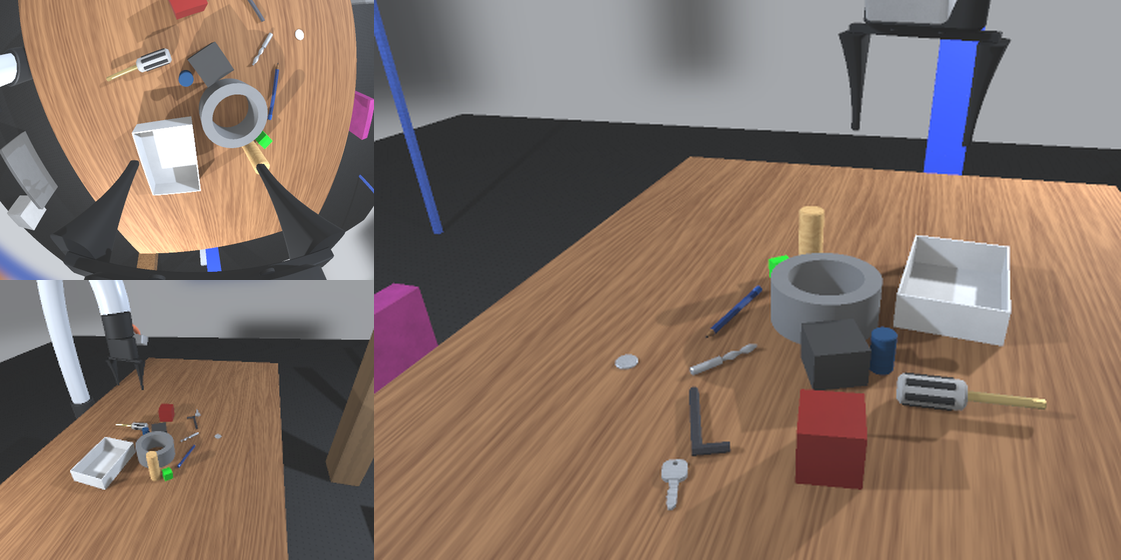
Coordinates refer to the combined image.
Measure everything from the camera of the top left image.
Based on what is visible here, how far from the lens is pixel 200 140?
13.16 inches

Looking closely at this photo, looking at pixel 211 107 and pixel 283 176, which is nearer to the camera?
pixel 211 107

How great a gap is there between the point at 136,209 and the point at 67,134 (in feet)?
0.855

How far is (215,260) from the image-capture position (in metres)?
1.513

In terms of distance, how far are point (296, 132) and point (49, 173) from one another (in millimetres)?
2272

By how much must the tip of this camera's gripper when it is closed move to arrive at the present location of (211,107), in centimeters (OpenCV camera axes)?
(2.9, -6.6, 13.8)

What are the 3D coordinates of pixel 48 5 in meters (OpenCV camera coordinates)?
(-0.270, -0.261, 0.185)

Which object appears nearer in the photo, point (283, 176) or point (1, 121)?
point (283, 176)

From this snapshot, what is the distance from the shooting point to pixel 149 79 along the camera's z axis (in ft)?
0.906

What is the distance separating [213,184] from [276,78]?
26.7cm

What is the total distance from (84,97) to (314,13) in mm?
479

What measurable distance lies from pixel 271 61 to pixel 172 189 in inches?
12.65

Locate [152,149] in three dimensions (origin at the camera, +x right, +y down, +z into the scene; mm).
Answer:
(-68, 19, 339)

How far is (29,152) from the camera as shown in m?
1.325

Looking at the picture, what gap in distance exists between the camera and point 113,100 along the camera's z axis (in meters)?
0.291

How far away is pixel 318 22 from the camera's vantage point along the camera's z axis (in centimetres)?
21.4

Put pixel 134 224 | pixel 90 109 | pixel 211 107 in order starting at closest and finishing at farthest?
pixel 211 107
pixel 90 109
pixel 134 224

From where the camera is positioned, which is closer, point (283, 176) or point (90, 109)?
point (90, 109)

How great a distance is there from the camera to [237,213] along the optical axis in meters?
0.451

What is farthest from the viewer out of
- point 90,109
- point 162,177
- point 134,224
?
point 134,224

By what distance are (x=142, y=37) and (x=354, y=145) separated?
255.0 centimetres

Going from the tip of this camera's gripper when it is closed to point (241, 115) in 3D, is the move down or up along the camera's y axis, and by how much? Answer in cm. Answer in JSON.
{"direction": "up", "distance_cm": 6.3}

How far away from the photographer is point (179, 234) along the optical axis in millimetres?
498

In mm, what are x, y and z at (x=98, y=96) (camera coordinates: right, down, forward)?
(-165, -81, 285)

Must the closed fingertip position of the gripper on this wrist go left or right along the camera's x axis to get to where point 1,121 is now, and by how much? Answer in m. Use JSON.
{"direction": "left", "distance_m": 2.242}

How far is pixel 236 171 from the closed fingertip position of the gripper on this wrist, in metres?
0.285

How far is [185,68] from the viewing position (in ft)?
0.883
